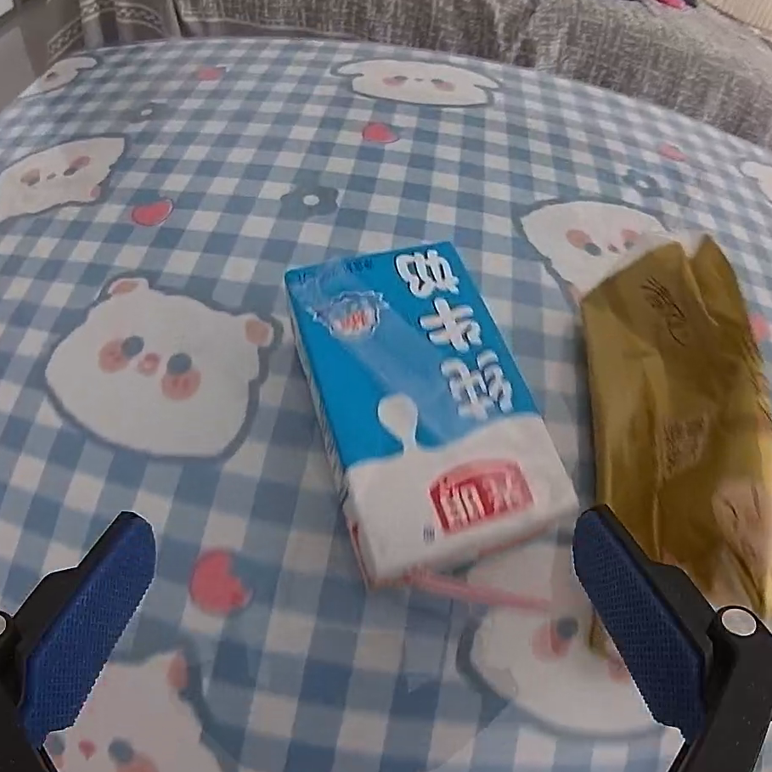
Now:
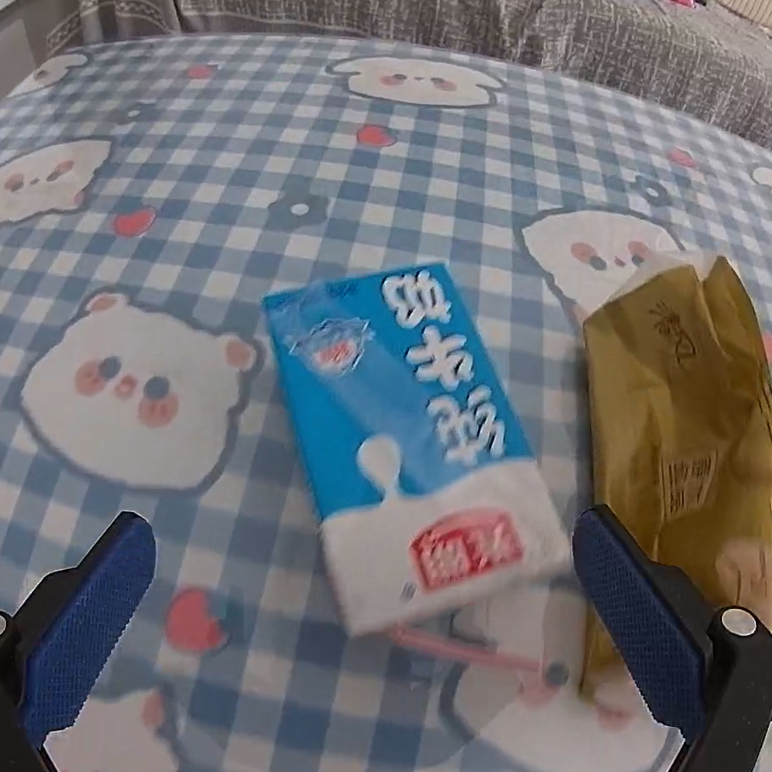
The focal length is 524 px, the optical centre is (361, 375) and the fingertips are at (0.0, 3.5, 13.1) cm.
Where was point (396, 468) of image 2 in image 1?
[413, 423]
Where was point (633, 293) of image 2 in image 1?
[625, 271]
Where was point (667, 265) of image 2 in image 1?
[656, 243]
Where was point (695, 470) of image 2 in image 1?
[688, 431]
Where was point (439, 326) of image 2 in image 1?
[448, 297]
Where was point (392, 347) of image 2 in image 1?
[407, 316]
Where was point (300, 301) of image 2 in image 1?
[319, 275]
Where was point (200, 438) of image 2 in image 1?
[222, 409]
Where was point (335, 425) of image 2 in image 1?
[355, 385]
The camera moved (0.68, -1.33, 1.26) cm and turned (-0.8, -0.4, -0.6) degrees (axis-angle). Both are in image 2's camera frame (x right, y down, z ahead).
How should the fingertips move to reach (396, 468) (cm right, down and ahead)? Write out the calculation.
Match in image 1: (413, 423)
Lens distortion: small
Corrected for the turn = (413, 423) rotated by (0.8, 0.4, 0.6) degrees = (416, 416)
Shift in y = 416 - 468 = -52 px
Pixels from centre = 416 - 375 = 41 px
Depth = (focal length × move down - pixels from centre × move ahead) / shift = (524 × (-1.33) - 41 × 1.26) / (-52) = (-696.92 - 51.66) / (-52) = -748.58 / (-52) = 14.4 cm
Right of the camera = (x - centre x) × depth / focal length = (396 - 361) × 14.4 / 524 = 1.0 cm
Down from the camera = (y - centre y) × depth / focal length = (468 - 375) × 14.4 / 524 = 2.6 cm
From the fingertips = (right, down, depth) - fingertips = (1.0, 2.6, 14.4) - (0.0, 3.5, 13.1) = (1.0, -0.9, 1.3) cm
Would closing now pinch that exact spot? no
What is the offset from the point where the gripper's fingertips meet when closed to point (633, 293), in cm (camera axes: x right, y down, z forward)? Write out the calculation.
Match in image 1: (625, 271)
Lens distortion: too large to triangulate
Depth by eye ≈ 17.8 cm
Right of the camera ≈ 10.3 cm
Down from the camera ≈ -3.1 cm
From the fingertips = (right, down, depth) - fingertips = (10.3, -3.1, 17.8) - (0.0, 3.5, 13.1) = (10.3, -6.6, 4.7) cm
Would closing now pinch that exact spot? no
